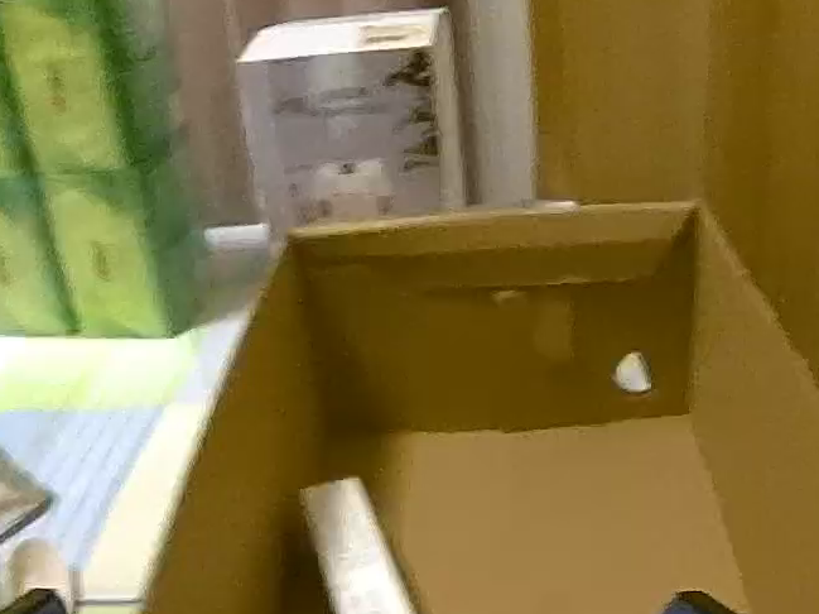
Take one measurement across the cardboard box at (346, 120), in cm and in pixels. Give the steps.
True size ≈ 14.8 cm
Endpoints: (244, 135), (457, 105)
Size in pixels = √((457 - 244)² + (135 - 105)²) = 215 px
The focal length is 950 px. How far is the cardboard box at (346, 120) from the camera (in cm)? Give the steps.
Depth = focal length × true size / size in pixels = 950 × 14.8 / 215 = 65.4 cm
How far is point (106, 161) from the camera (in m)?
0.600
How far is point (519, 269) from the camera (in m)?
0.471
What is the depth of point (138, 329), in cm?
66.6
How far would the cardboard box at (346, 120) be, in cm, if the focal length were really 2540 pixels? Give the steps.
Depth = focal length × true size / size in pixels = 2540 × 14.8 / 215 = 174.8 cm
